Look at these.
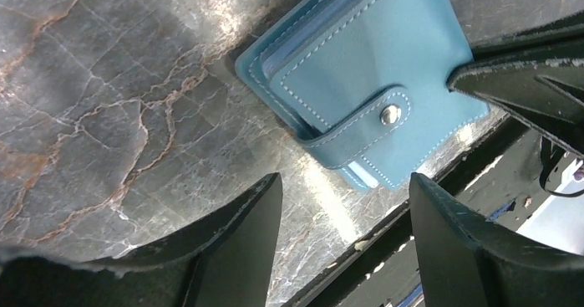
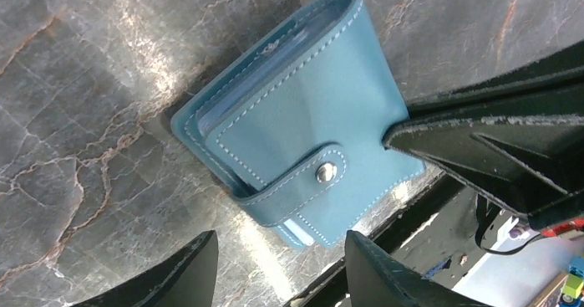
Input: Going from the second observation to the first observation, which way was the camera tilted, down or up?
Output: down
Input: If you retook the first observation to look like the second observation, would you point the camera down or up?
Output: up
